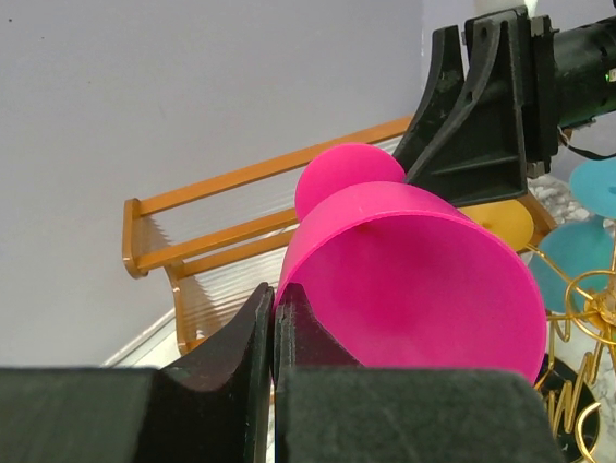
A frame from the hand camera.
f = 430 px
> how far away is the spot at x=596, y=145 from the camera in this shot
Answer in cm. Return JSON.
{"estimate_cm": 71.9}
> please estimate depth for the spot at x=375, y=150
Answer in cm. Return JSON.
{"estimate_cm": 26.5}
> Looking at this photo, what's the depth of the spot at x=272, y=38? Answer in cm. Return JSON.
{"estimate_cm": 62.7}
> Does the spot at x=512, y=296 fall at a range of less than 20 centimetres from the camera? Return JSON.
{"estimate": true}
